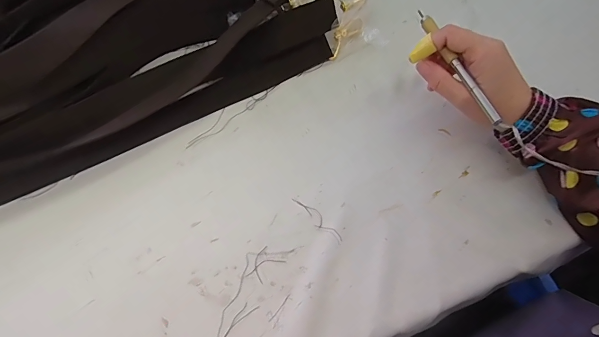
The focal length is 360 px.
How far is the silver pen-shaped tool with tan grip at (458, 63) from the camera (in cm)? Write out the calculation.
Opposite edges: (419, 10), (502, 129)
Actual size ≈ 13.2 cm
Apparent size = √((502 - 419)² + (129 - 10)²) = 145 px
Distance = focal length · actual size / apparent size = 360 · 13.2 / 145 = 32.8 cm
